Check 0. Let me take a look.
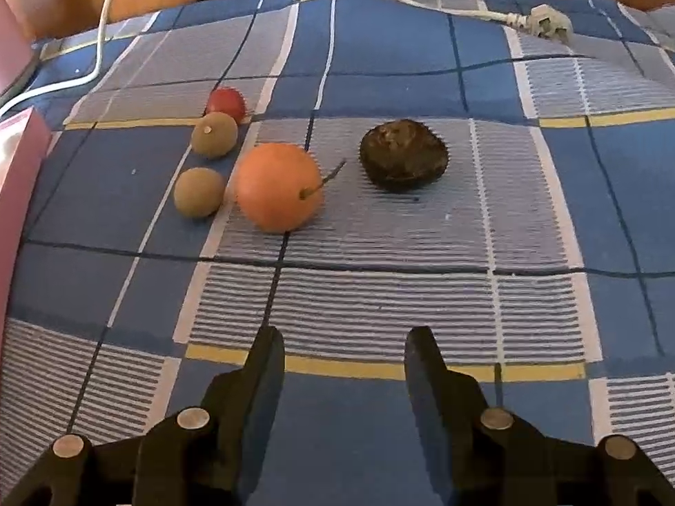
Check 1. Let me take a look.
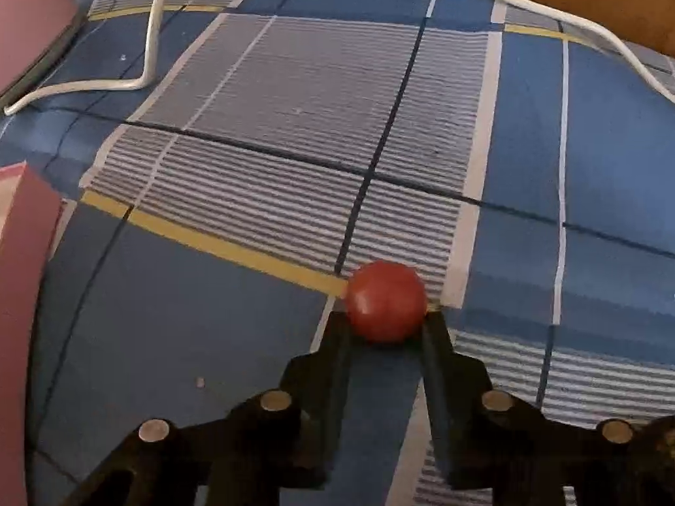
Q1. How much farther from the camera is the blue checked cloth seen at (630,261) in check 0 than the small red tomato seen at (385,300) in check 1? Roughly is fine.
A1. 0.06 m

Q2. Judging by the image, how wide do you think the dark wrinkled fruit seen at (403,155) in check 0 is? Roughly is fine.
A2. approximately 0.04 m

